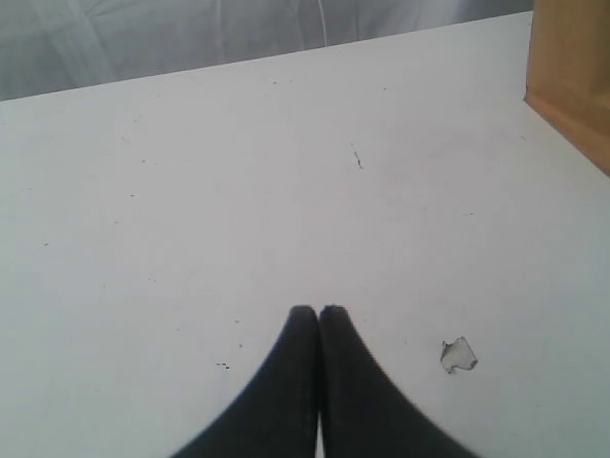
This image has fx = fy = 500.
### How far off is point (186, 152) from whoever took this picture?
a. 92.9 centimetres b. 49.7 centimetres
b

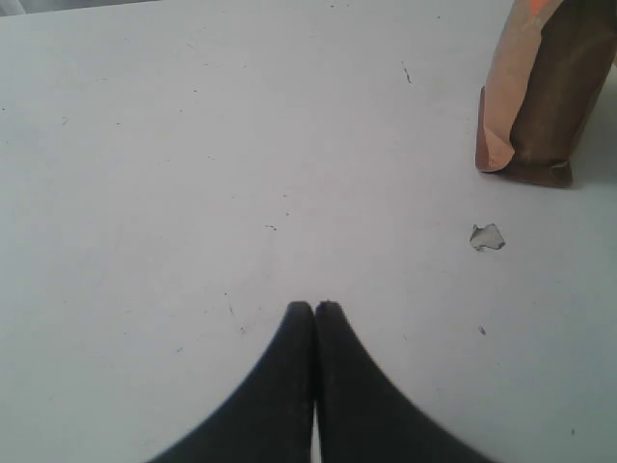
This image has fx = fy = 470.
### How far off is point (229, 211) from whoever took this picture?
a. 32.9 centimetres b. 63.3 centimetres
a

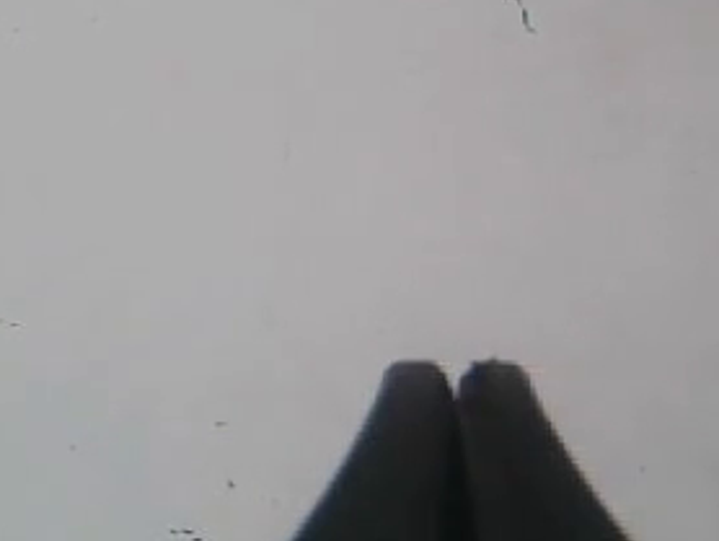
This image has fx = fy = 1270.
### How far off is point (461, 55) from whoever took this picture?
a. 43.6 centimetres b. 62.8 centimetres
a

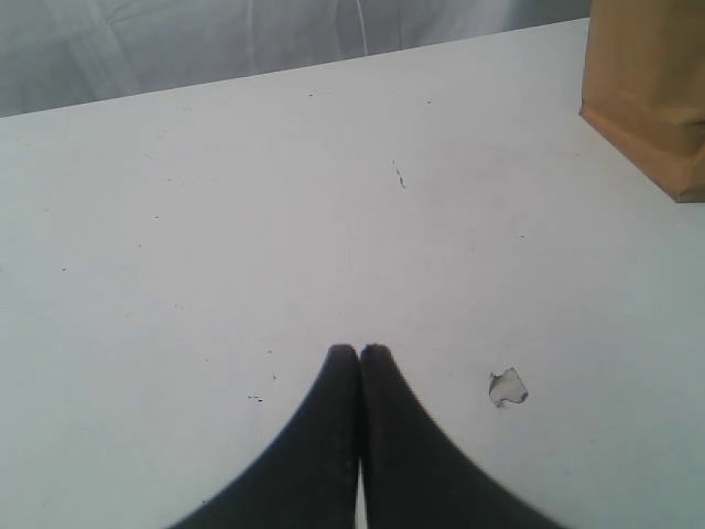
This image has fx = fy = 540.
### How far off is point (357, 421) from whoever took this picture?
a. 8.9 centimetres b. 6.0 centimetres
a

